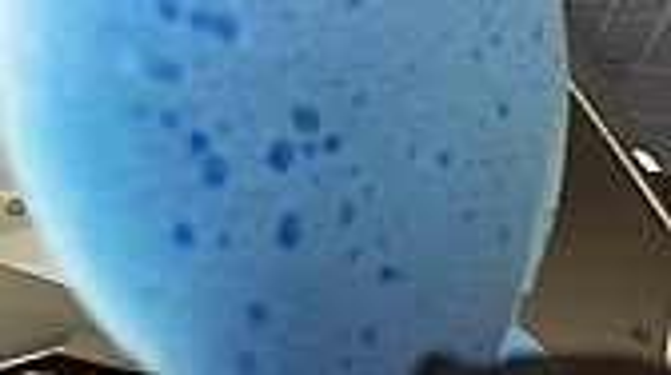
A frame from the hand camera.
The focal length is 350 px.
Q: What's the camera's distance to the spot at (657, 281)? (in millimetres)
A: 212 mm
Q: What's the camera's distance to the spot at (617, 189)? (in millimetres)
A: 208 mm
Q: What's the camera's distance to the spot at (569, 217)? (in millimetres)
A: 220 mm
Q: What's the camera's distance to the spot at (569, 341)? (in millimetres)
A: 248 mm
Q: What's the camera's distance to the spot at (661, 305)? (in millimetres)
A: 215 mm
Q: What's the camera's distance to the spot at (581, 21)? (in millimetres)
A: 408 mm
